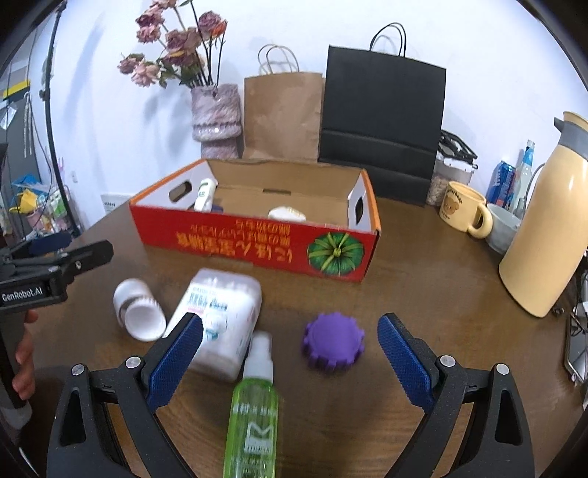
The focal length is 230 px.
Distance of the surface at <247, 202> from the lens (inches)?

15.9 in

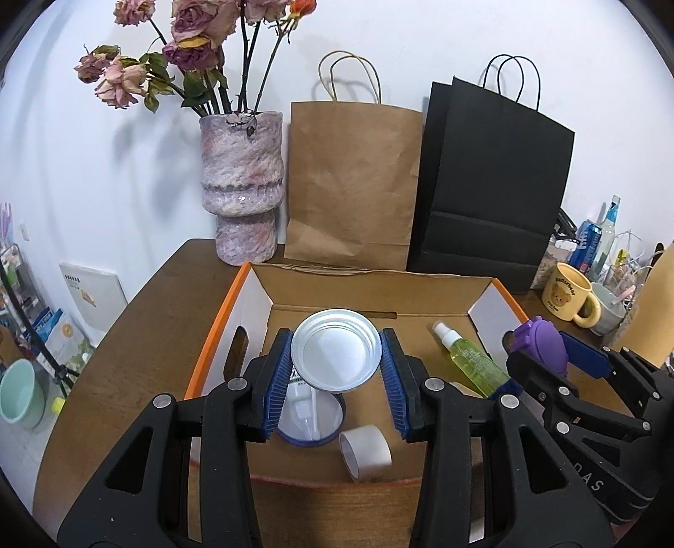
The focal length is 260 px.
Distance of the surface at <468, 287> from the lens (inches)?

12.4 in

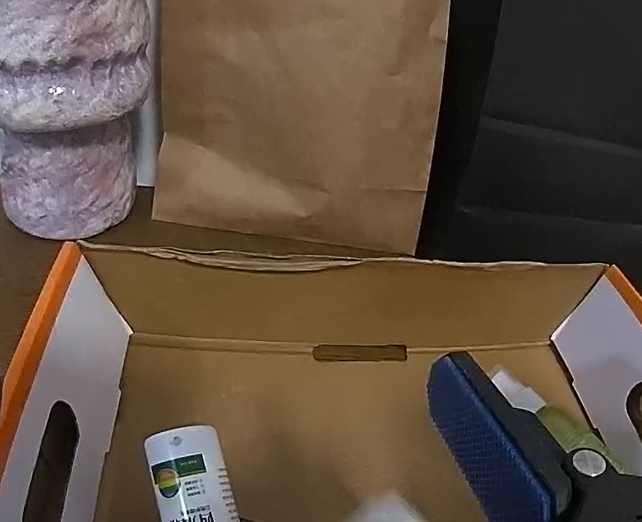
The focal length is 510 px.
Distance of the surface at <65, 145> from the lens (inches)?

11.4 in

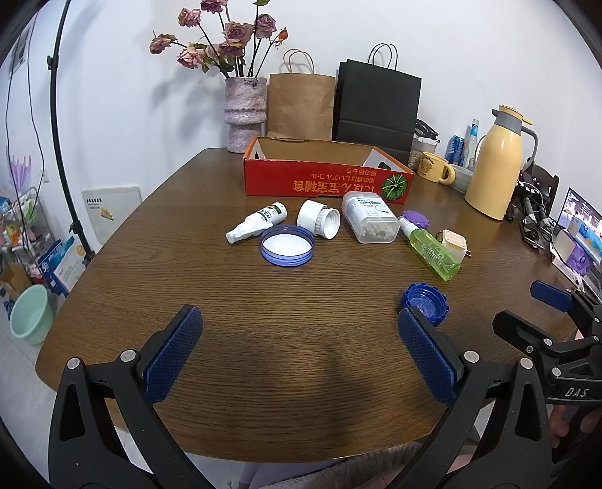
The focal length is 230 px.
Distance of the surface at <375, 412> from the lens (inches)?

5.2 in

